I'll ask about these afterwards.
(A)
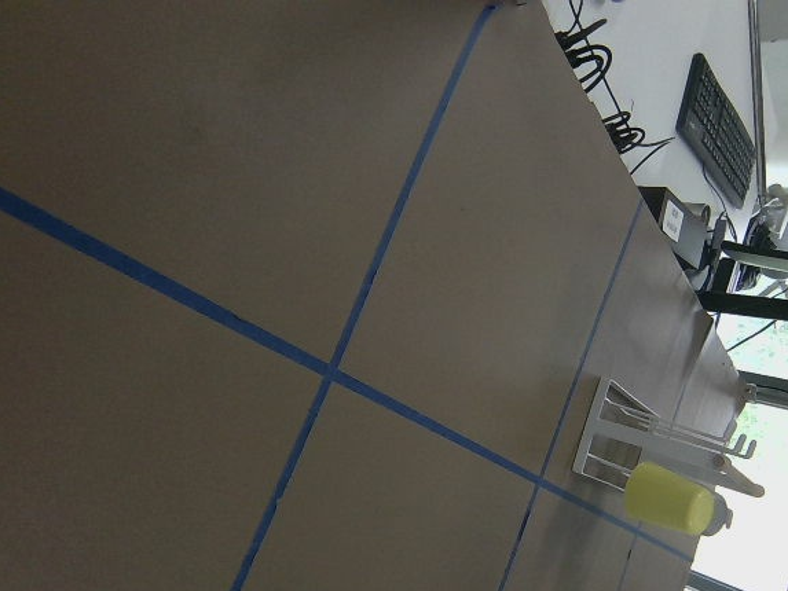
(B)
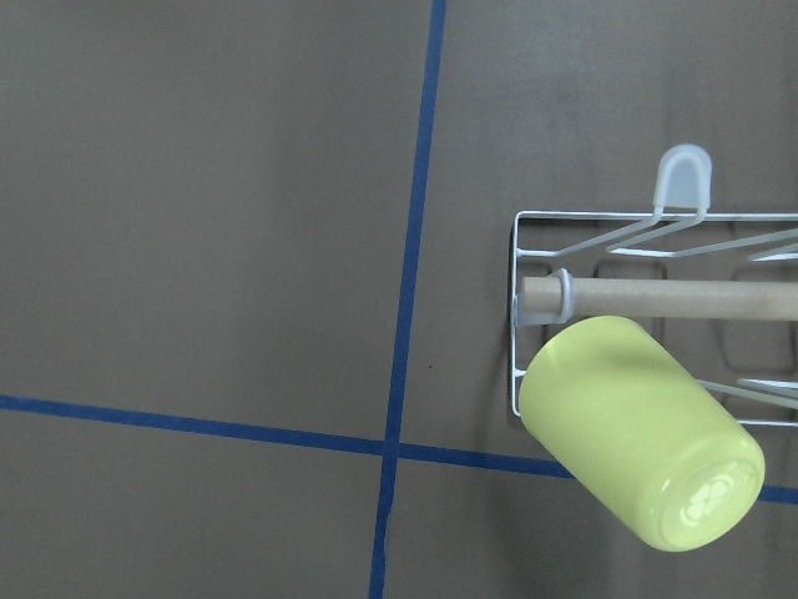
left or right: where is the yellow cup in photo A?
right

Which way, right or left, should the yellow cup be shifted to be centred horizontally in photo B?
left

